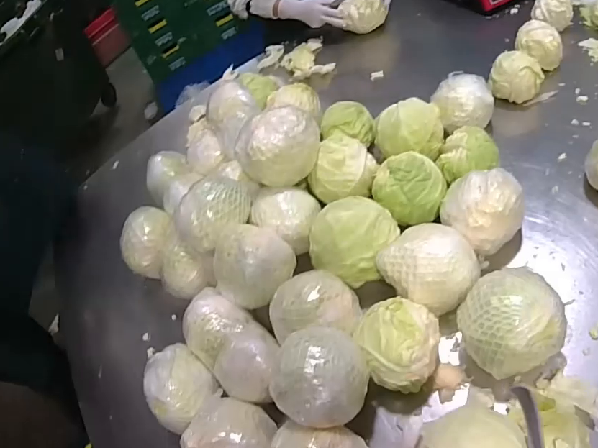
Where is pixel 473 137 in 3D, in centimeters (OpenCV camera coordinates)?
(27.8, -14.5, 67.4)

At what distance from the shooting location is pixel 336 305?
59.3cm

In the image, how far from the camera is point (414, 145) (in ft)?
2.338

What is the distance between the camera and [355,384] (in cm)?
49.2

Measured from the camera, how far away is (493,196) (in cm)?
57.2

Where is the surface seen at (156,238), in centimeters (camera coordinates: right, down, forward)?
(-28.0, 2.4, 82.9)

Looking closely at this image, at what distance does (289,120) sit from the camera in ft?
2.235

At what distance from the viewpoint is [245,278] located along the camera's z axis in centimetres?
63.3

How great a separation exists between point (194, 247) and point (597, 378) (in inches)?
25.06

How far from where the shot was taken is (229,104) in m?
0.880

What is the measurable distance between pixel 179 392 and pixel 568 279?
0.614 meters

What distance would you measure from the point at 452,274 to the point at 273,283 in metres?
0.257

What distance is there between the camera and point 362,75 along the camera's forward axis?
1.206 metres

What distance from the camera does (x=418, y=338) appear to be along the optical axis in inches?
20.32

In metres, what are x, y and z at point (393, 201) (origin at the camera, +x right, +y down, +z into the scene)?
(0.146, -0.035, 0.674)

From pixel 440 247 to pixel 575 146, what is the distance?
0.400 m
